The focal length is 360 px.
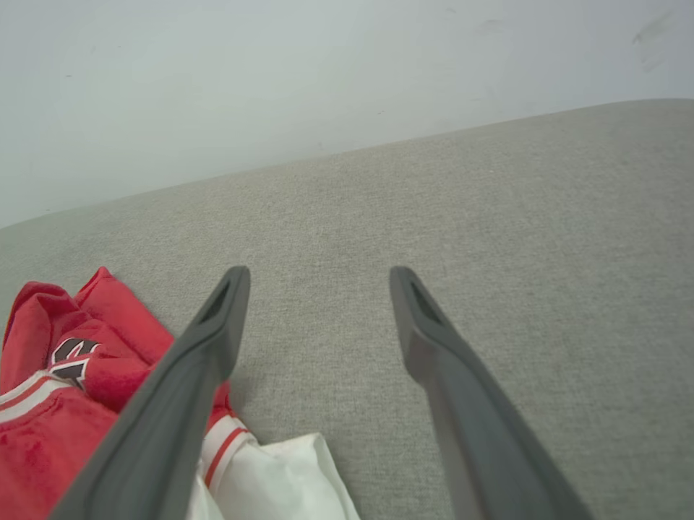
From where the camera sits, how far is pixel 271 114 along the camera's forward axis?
22.23 inches

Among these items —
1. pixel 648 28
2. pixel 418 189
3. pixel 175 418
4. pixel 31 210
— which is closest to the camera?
pixel 175 418

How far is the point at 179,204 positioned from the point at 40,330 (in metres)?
0.211

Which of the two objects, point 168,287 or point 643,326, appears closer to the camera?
point 643,326

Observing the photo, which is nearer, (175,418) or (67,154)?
(175,418)

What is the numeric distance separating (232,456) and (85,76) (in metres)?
0.655

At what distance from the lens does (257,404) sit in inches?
7.91

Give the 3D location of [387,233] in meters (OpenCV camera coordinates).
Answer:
(0.032, -0.021, 0.283)

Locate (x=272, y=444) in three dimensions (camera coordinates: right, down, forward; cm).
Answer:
(-3.7, 9.2, 17.2)

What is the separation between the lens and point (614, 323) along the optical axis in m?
0.199

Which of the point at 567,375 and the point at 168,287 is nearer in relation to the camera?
the point at 567,375

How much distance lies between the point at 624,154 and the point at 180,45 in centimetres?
56.9

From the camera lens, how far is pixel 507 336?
8.03 inches

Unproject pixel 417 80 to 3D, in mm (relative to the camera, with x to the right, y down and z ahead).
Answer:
(103, -266, 526)

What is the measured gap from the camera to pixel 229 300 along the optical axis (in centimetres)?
9.0

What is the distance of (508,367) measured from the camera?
19.2 cm

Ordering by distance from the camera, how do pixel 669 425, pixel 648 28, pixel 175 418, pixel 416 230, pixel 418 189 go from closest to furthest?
1. pixel 175 418
2. pixel 669 425
3. pixel 416 230
4. pixel 418 189
5. pixel 648 28

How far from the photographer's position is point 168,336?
0.785 ft

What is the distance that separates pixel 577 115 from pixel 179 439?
46.7cm

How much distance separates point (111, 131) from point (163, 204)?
11.73 inches

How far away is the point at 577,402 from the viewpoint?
0.572 ft

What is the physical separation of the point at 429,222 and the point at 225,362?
0.229 meters

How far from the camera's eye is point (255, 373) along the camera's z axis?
21.5 cm
